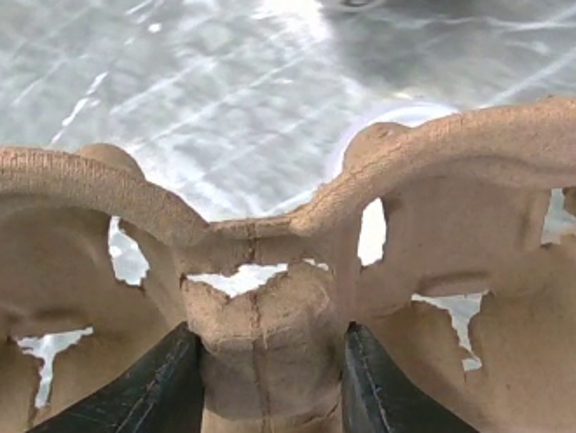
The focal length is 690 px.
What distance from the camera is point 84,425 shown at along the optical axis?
0.089 metres

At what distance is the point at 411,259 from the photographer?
0.478ft

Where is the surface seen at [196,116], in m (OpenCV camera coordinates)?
(-0.056, -0.061, 0.424)

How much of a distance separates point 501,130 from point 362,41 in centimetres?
29.5

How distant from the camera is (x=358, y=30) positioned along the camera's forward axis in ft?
1.290

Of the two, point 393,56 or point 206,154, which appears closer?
point 393,56

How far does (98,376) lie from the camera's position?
15.6cm

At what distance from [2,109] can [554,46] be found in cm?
35.2

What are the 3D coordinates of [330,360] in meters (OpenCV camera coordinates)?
(0.009, 0.029, 0.136)

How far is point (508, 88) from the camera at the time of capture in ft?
1.195

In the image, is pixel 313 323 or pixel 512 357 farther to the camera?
pixel 512 357

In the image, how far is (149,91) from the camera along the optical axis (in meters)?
0.436

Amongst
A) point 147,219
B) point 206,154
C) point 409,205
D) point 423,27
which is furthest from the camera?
point 206,154

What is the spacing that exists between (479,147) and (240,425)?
0.078m

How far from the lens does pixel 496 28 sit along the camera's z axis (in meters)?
0.368

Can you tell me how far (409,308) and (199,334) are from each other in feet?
0.172

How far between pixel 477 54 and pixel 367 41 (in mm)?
62

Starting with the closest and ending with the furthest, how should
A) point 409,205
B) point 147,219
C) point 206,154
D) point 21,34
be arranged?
point 147,219 → point 409,205 → point 206,154 → point 21,34

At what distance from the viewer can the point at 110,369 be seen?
156 millimetres

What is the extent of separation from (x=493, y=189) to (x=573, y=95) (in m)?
0.251

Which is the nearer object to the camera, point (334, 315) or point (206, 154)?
point (334, 315)

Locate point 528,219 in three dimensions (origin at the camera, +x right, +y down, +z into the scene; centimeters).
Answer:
(4.9, 0.1, 14.0)

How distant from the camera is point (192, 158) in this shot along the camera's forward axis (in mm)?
423
